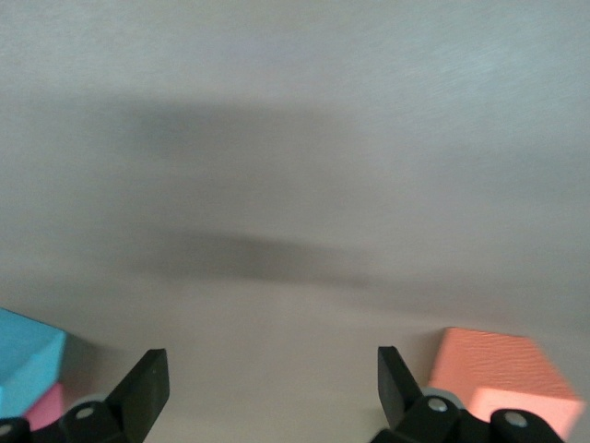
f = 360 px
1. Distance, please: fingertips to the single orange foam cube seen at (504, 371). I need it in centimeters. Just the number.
16.3
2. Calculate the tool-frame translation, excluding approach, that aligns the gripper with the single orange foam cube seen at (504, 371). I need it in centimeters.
right by 14.6, then down by 4.4
